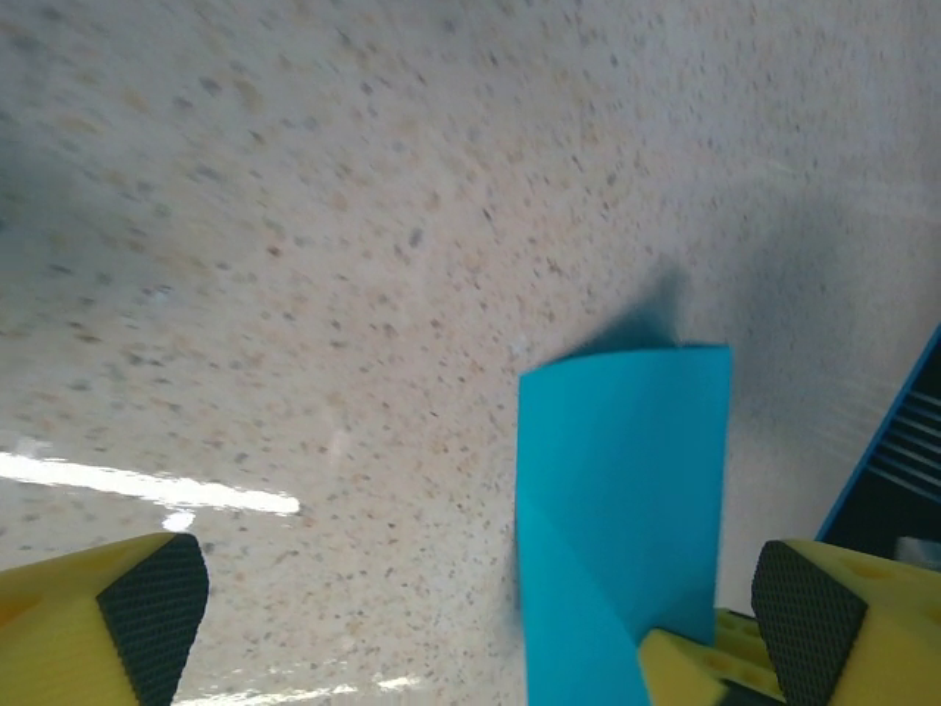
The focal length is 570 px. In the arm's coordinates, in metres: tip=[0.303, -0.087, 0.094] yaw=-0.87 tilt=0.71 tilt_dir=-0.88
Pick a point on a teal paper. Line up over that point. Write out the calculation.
Teal paper: at (622, 430)
Going straight down, the gripper lands at: (271, 369)
Offset right in the image: about 0.120 m
Offset up in the image: about -0.057 m
Image right, in the arm's axes = (cos(yaw), sin(yaw)) = (cos(-0.87), sin(-0.87)) = (0.645, -0.764)
Image up, in the arm's axes = (-sin(yaw), cos(yaw)) = (0.764, 0.645)
Move = offset right * image right + offset up * image up = 0.120 * (0.645, -0.764) + (-0.057) * (0.764, 0.645) = (0.034, -0.128) m
New position = tip + move = (0.303, -0.087) + (0.034, -0.128) = (0.337, -0.215) m
Distance to move = sqrt(0.034^2 + (-0.128)^2) = 0.132 m
Lined up to begin with (within 0.02 m)? 0.132 >= 0.02, so no
